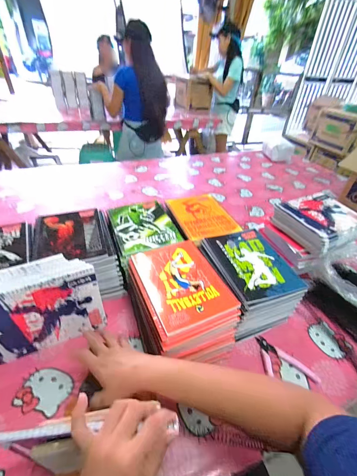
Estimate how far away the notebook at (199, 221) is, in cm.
67.1
